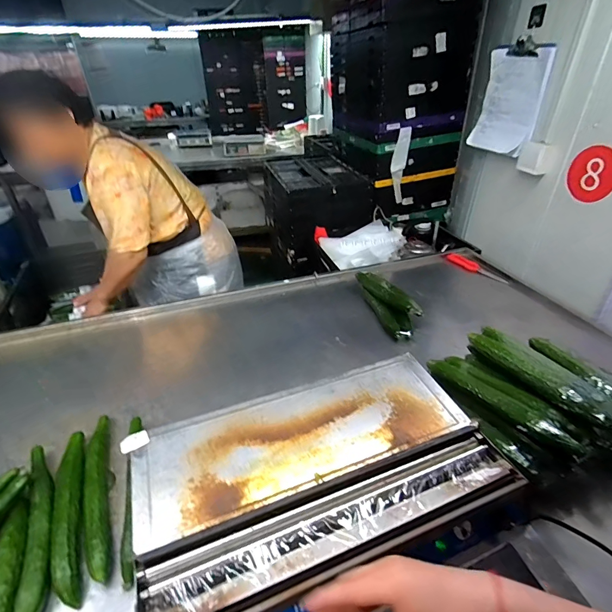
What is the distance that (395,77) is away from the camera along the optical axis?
1.35m

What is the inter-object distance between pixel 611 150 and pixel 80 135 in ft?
4.45

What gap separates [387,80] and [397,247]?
0.61 m

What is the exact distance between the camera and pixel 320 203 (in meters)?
1.57

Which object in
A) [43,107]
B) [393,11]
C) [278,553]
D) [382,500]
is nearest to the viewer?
[278,553]

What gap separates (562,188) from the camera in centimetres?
107.2

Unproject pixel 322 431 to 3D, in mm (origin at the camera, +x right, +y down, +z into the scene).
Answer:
(24, 187, 546)

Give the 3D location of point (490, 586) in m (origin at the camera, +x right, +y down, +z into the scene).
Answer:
(0.147, 0.224, 0.293)

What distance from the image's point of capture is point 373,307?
108.9 centimetres

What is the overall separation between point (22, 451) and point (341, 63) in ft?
5.83

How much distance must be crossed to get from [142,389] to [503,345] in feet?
2.57

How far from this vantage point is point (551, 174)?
3.548 ft

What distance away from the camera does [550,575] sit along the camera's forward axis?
17.80 inches

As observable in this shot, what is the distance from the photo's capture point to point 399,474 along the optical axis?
1.616 ft

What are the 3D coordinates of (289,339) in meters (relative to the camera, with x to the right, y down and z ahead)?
(-0.046, 0.092, 1.014)

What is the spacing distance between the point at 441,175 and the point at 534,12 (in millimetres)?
629

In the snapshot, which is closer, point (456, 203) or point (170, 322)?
point (170, 322)

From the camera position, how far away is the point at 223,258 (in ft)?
4.29

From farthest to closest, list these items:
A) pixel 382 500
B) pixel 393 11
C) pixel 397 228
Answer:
pixel 397 228 → pixel 393 11 → pixel 382 500

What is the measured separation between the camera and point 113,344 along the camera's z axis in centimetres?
98.1

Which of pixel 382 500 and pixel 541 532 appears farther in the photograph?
pixel 541 532

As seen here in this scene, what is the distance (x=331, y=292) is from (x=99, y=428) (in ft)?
2.43

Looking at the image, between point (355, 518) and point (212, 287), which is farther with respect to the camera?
point (212, 287)
